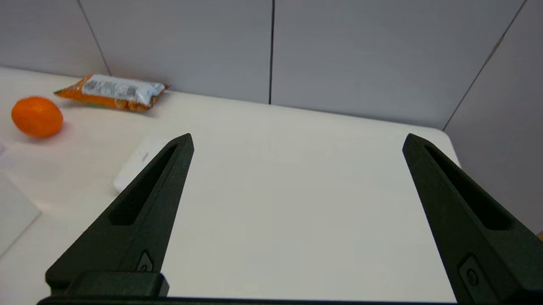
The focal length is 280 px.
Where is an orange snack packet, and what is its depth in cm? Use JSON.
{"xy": [110, 91], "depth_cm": 62.2}
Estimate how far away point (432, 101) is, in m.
0.575
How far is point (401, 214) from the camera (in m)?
0.489
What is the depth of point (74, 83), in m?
0.634
